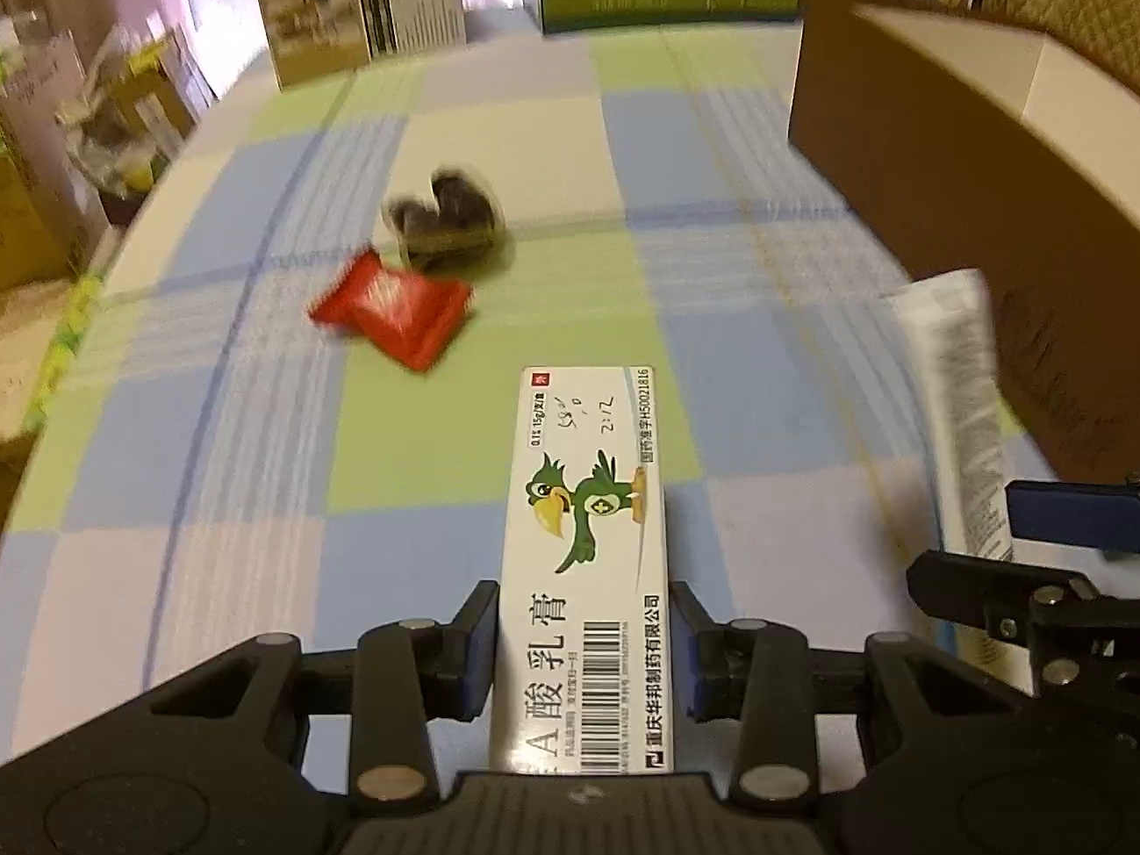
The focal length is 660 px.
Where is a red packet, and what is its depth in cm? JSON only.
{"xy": [395, 309], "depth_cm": 28.3}
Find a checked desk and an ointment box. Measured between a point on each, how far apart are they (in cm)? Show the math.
Checked desk: pixel (252, 493), depth ≈ 24.5 cm
Ointment box: pixel (585, 572), depth ≈ 14.4 cm
Gap in the image plane ≈ 13.8 cm
Depth gap = 24.5 - 14.4 = 10.1 cm
Total distance = √(gap in the image plane² + depth gap²) = √(13.8² + 10.1²) = 17.1 cm
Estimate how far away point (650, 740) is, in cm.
12.5
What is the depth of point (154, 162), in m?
0.816
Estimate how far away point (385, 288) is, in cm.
28.5
